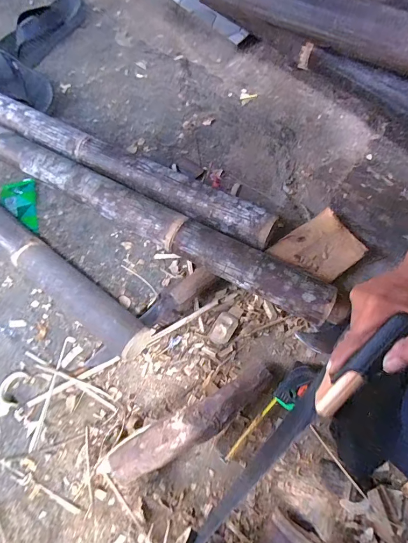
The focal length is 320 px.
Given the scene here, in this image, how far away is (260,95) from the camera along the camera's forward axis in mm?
756

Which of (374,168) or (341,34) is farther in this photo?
(374,168)

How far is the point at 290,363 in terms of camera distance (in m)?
0.56

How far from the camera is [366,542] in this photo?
17.78 inches

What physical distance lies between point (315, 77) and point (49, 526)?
1002 millimetres

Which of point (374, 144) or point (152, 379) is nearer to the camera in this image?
point (152, 379)

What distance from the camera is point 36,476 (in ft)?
1.69

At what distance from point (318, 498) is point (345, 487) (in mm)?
44

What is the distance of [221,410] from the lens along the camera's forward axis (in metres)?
0.49

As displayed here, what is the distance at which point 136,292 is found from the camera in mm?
625

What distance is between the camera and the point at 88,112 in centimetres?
78.6

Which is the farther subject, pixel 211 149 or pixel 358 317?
pixel 211 149

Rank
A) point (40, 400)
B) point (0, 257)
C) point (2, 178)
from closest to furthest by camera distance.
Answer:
point (40, 400) → point (0, 257) → point (2, 178)

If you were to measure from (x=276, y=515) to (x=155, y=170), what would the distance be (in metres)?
0.59

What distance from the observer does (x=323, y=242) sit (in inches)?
22.98

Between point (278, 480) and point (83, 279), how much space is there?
46.0 cm

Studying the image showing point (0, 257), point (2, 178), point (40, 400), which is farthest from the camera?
point (2, 178)

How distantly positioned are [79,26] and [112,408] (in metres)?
0.97

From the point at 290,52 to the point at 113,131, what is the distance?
0.42 metres

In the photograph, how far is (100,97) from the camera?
80.2 cm

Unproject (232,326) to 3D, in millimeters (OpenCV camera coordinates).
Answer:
(52, 101, 581)

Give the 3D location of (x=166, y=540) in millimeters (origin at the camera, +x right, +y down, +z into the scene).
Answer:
(-57, 407, 474)

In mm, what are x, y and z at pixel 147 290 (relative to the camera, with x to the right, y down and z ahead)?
(-109, 37, 625)
